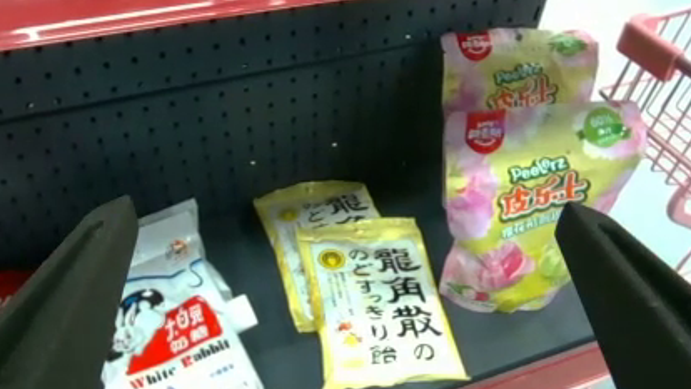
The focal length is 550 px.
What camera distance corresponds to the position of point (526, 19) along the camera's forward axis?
0.63m

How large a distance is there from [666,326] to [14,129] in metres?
0.53

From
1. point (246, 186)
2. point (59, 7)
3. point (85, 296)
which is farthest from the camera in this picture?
point (246, 186)

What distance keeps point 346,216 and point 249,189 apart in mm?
115

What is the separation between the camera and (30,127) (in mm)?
487

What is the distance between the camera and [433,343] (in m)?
0.50

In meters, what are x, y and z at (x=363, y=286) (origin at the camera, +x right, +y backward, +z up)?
(0.016, -0.530, -0.090)

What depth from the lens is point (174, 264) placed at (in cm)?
50.6

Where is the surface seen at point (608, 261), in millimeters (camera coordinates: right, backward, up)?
(51, -110, -13)

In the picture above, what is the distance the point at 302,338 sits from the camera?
51.0 centimetres

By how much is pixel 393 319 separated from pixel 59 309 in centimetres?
43.9

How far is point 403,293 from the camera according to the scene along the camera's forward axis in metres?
0.53

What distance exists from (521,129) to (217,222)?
33.5cm

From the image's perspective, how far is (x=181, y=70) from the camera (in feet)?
1.68

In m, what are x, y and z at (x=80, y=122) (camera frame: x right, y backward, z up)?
(-0.247, -0.502, 0.066)

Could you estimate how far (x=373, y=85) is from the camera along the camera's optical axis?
603 mm

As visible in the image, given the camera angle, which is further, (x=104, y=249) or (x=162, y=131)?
(x=162, y=131)

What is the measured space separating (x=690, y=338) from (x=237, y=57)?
488mm

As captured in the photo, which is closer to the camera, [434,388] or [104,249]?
[104,249]

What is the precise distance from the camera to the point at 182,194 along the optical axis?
0.59 metres

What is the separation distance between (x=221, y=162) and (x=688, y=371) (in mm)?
538

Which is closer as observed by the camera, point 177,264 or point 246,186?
point 177,264

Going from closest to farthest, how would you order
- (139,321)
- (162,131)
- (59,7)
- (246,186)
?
(59,7) < (139,321) < (162,131) < (246,186)
